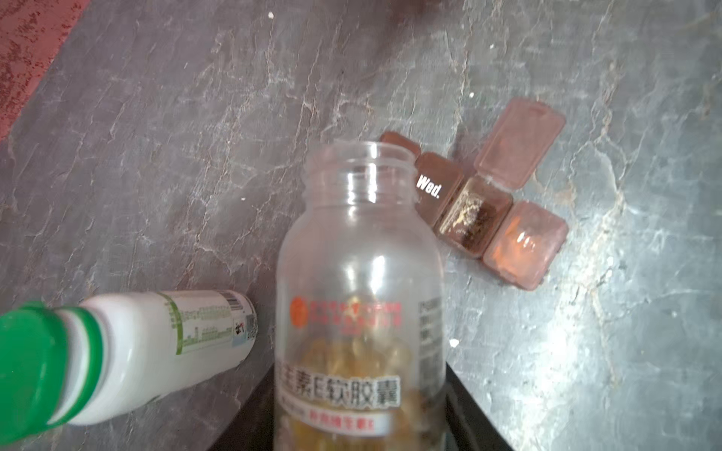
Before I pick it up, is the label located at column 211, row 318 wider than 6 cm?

No.

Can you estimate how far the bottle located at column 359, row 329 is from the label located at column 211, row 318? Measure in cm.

12.2 cm.

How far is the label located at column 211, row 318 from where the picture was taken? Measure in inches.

5.6 in.

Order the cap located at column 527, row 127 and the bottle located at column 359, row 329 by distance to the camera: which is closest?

The bottle.

